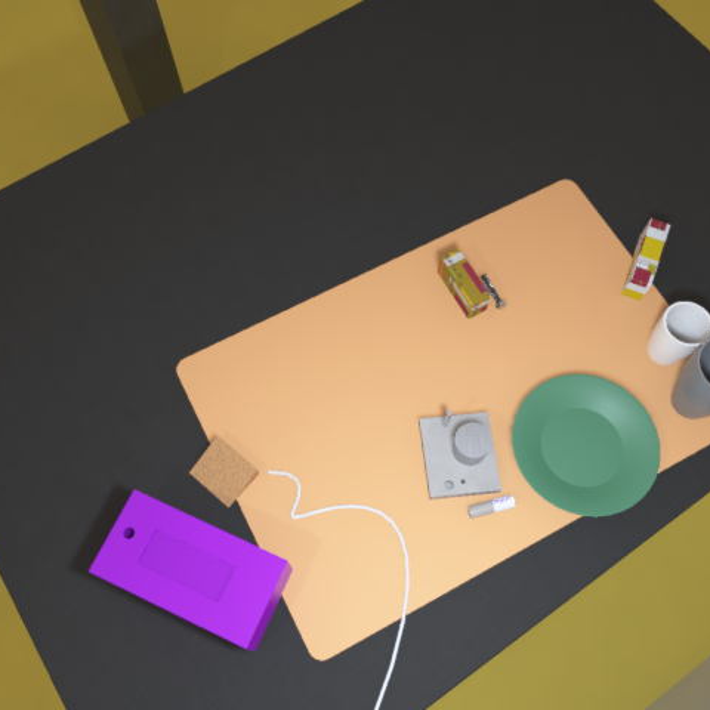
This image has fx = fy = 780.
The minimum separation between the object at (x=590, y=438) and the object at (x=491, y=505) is 0.022 meters.
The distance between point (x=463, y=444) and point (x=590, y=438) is 0.157 meters.
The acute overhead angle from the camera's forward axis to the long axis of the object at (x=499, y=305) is 24 deg.
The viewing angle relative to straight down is 23 deg.
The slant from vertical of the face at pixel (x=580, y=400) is 64 deg.
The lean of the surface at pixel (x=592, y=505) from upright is 64 deg.
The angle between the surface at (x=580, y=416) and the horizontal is 1 deg.
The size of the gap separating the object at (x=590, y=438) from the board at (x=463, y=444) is 0.020 meters.
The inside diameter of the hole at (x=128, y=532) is 0.012 meters.
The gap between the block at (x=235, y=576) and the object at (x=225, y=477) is 0.031 meters.
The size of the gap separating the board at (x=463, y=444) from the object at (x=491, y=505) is 0.006 meters.
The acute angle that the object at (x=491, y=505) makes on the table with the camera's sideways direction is 15 deg.
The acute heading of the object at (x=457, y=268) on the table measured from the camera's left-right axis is 62 deg.
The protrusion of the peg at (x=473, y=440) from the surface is 0.033 meters.
